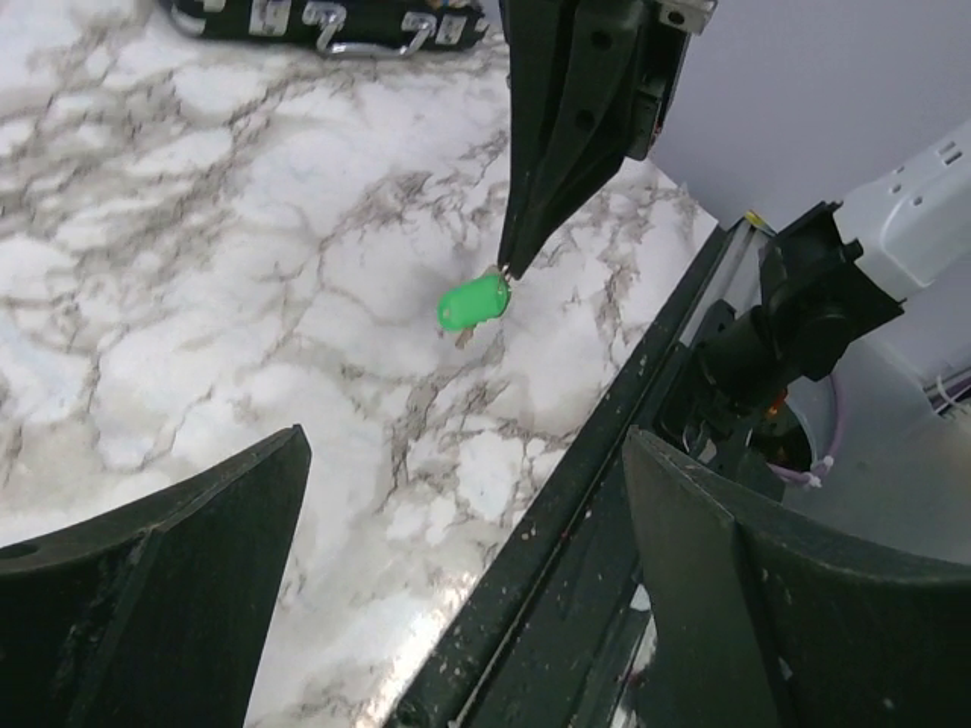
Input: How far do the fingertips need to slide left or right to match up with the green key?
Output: right by 2 mm
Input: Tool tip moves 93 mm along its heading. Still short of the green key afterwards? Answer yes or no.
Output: yes
